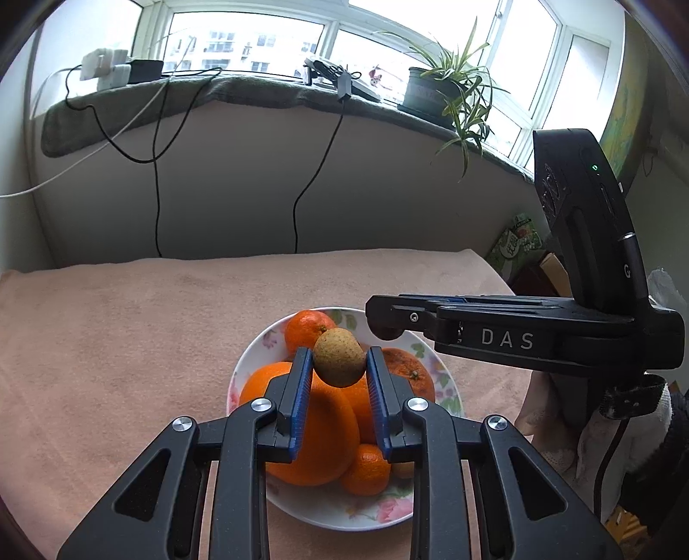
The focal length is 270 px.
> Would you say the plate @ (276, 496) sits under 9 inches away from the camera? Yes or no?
Yes.
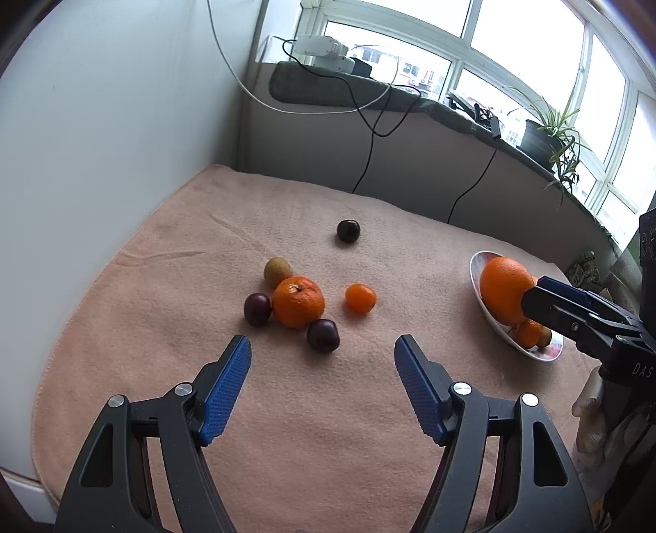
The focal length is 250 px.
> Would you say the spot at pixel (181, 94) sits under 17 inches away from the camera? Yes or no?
Yes.
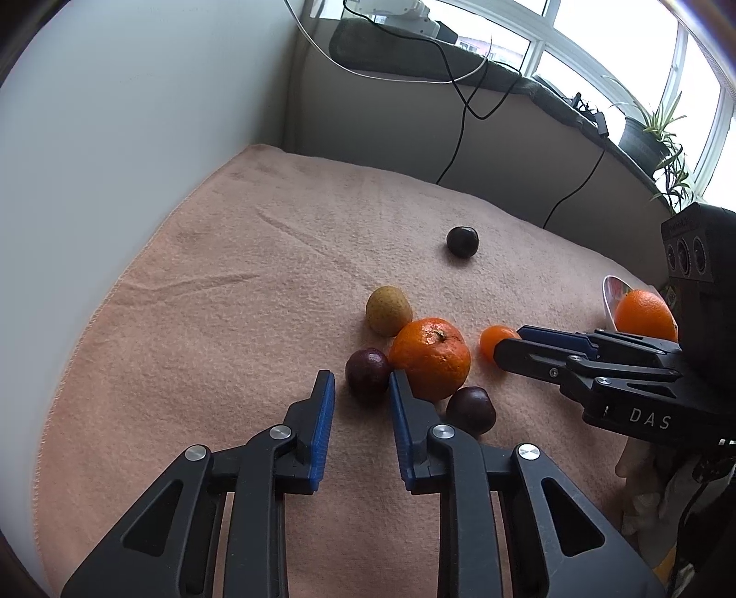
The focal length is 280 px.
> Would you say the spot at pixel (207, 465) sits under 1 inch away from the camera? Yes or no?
No.
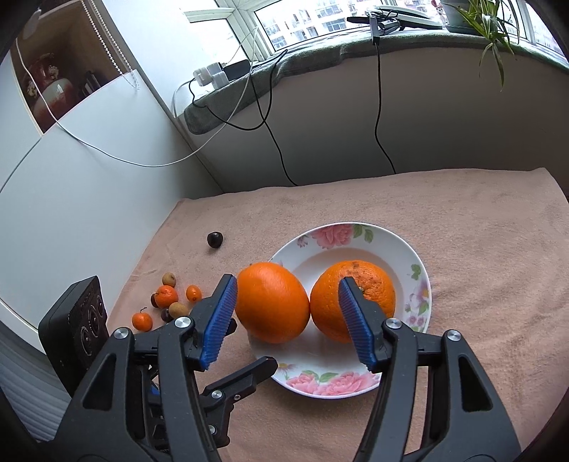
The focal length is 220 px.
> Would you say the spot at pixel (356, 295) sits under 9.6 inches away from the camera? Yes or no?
Yes.
